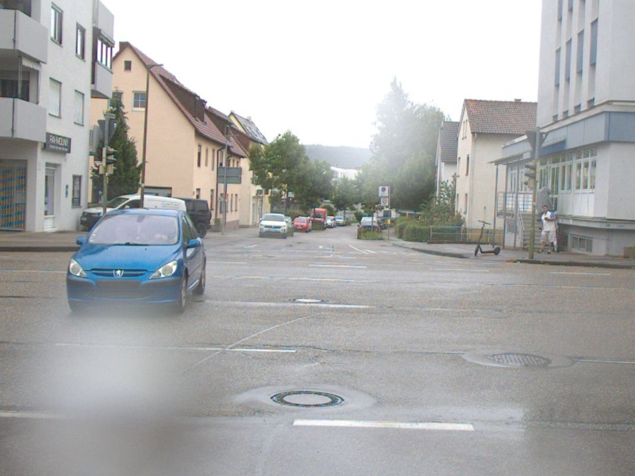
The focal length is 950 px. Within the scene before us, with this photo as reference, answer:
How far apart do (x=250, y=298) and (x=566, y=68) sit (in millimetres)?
27224

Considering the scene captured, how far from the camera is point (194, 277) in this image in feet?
50.6

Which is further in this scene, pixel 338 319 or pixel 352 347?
pixel 338 319

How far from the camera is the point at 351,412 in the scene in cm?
847

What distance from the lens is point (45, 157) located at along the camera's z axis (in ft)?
119

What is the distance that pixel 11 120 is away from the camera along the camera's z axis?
31868 mm

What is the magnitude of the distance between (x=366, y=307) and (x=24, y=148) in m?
23.2

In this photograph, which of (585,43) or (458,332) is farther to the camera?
(585,43)

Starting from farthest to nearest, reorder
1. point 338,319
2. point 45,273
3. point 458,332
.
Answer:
point 45,273
point 338,319
point 458,332

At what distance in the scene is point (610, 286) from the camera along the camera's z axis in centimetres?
2028

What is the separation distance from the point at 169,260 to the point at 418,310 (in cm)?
406

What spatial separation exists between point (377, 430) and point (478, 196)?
6321cm

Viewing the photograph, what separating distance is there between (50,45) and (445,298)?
24107 mm

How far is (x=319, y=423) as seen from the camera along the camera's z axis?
8.04 meters

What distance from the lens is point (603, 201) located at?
33333 mm

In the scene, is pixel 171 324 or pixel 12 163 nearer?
pixel 171 324

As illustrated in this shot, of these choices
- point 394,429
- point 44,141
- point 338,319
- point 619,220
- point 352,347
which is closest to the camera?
point 394,429

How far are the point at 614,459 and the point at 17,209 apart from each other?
3186 cm

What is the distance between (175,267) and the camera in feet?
48.3

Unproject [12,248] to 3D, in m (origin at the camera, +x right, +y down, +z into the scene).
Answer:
(-8.84, 0.29, 27.95)

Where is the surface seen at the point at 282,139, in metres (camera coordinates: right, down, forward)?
(-2.73, -7.32, 74.28)

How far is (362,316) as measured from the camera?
14.6 metres

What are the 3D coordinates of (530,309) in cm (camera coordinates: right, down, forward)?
(363, 116, 1615)
